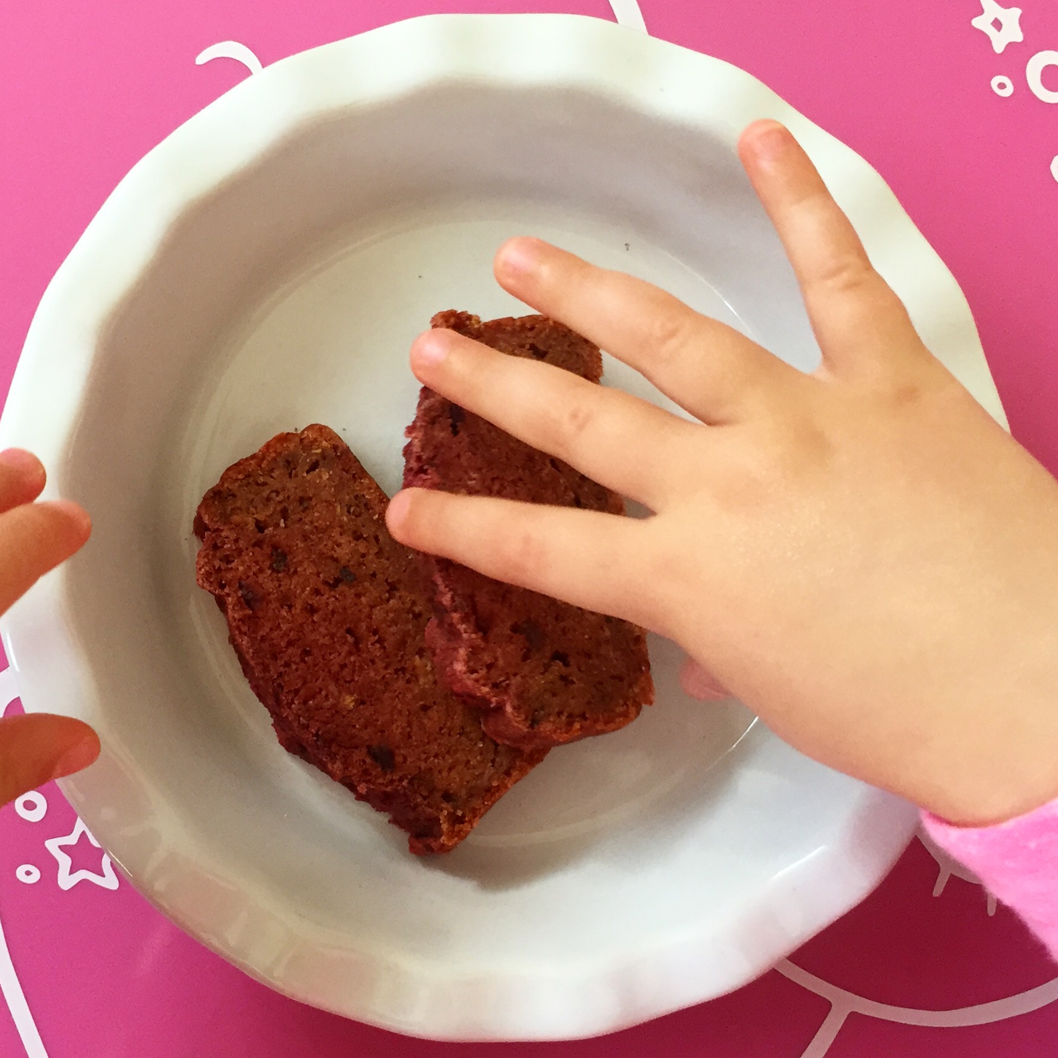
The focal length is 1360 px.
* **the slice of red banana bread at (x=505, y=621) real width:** 3.8 centimetres
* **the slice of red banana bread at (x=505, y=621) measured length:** 8.1 centimetres
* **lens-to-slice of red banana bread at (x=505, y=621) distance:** 25.4 centimetres
